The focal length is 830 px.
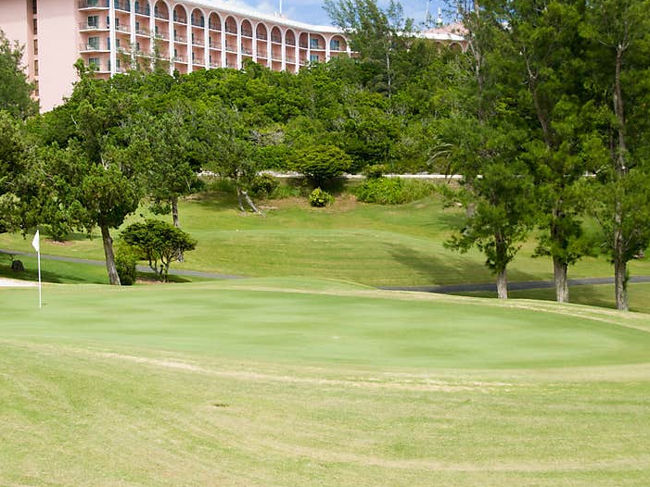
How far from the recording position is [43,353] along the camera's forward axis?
1243 centimetres

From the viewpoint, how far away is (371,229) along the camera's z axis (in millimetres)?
66058

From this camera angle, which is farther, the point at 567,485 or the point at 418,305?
the point at 418,305

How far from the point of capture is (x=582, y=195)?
36037 millimetres

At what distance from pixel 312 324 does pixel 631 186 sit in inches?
821

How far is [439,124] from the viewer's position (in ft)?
135

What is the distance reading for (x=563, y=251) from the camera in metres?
37.4

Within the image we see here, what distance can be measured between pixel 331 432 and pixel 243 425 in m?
1.07

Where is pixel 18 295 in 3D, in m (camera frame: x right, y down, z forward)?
(-9.68, 1.65, 26.07)

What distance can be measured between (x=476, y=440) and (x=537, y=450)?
28.3 inches

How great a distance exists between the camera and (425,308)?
23.5m

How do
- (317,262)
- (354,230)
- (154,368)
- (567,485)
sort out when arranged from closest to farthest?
1. (567,485)
2. (154,368)
3. (317,262)
4. (354,230)

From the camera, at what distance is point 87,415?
384 inches

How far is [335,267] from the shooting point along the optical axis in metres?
51.8

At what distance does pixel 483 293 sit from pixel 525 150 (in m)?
8.89

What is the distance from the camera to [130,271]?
4324cm

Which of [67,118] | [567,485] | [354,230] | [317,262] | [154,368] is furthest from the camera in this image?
[67,118]

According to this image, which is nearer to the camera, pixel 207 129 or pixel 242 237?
pixel 242 237

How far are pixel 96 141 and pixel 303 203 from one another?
34808 millimetres

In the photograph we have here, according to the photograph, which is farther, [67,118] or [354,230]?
[67,118]

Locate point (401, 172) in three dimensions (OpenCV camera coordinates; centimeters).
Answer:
(716, -660, 7736)

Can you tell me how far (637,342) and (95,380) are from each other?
12.2 meters

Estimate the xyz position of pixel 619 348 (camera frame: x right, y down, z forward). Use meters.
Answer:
(6.02, 2.15, 16.96)
